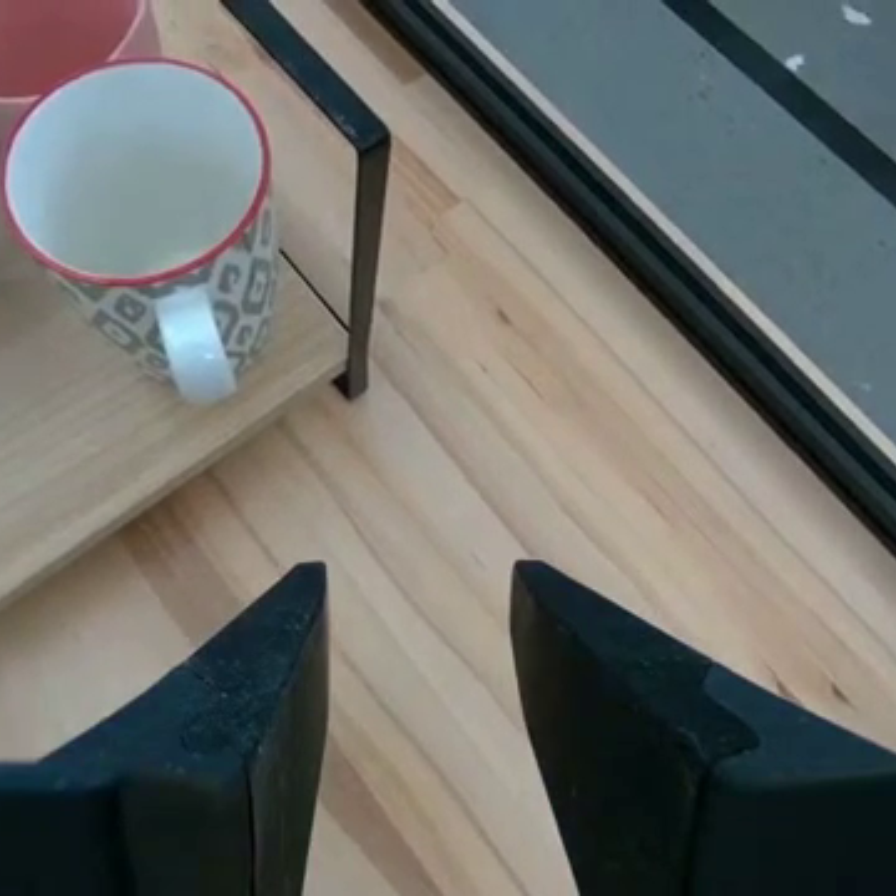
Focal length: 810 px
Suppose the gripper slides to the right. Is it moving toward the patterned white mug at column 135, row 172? Nope
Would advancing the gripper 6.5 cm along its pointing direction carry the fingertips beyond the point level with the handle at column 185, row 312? Nope
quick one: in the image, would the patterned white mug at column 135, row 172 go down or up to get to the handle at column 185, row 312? Down
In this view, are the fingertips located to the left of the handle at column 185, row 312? Nope
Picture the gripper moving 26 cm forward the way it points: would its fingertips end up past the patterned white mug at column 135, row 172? Yep
